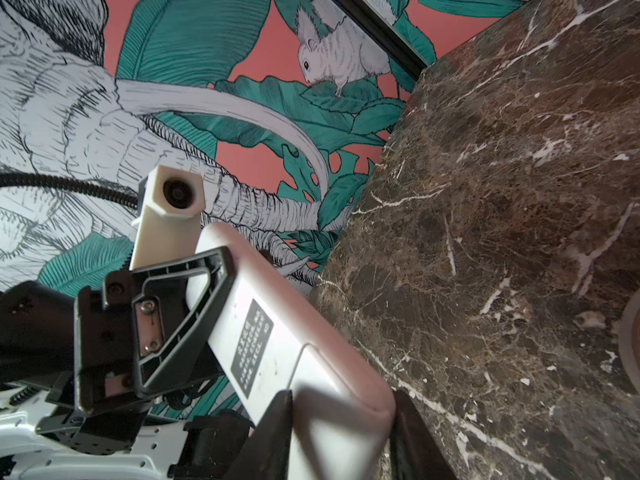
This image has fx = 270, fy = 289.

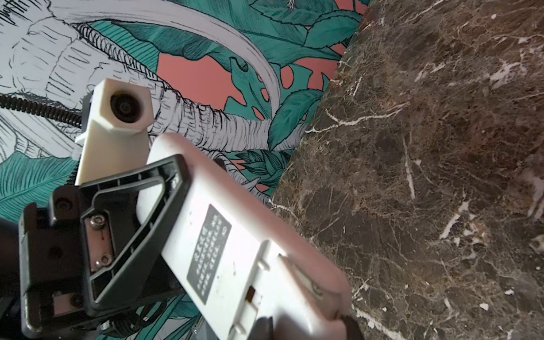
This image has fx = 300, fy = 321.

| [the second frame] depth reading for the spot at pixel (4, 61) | 21.7 inches. |
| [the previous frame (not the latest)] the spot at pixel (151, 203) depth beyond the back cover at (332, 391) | 4.4 inches. |
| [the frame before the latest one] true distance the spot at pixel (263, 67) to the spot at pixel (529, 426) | 27.0 inches. |
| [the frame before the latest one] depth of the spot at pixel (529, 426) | 6.7 inches. |
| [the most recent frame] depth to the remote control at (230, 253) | 4.7 inches. |
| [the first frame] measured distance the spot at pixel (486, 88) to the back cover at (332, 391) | 17.8 inches. |
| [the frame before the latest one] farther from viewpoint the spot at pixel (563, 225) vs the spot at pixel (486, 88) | The spot at pixel (486, 88). |
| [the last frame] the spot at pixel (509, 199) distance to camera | 8.5 inches. |
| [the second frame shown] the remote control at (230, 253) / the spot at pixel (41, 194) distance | 25.1 inches. |
